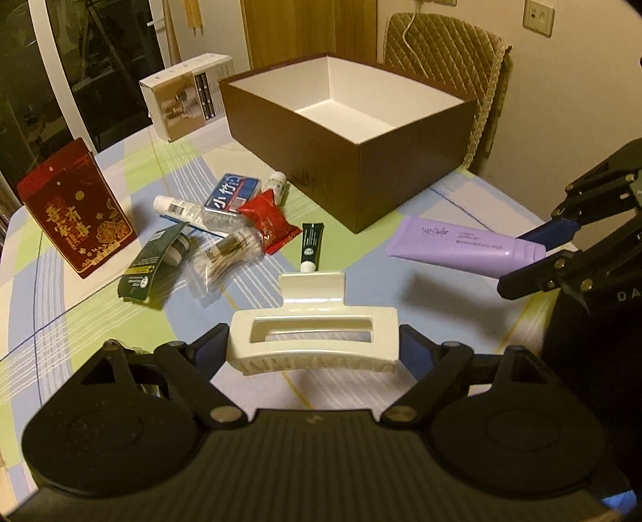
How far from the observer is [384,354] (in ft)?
0.42

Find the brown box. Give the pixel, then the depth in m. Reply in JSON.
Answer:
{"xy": [362, 168], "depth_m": 0.280}

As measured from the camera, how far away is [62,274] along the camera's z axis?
343 millimetres

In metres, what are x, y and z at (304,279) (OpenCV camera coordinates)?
(-0.006, 0.011, 0.154)

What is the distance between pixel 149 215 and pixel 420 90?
0.47m

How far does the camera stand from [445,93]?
1.254ft

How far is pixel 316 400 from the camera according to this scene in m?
0.23

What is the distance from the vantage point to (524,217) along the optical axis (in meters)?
0.35

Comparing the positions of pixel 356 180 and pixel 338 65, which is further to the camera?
pixel 338 65

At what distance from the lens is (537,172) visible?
0.69 m

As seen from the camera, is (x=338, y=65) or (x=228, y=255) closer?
(x=228, y=255)

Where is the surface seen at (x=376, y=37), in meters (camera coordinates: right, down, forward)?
(0.223, -0.805, 0.868)

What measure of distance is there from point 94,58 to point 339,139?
73.04 inches

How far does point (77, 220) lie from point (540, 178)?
3.523 ft

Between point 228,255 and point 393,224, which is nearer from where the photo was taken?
point 228,255

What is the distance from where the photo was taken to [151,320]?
293mm

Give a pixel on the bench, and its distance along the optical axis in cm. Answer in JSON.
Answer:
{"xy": [79, 320], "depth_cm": 29.3}

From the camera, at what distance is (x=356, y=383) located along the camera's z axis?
0.24m

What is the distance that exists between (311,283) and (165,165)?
0.47 m
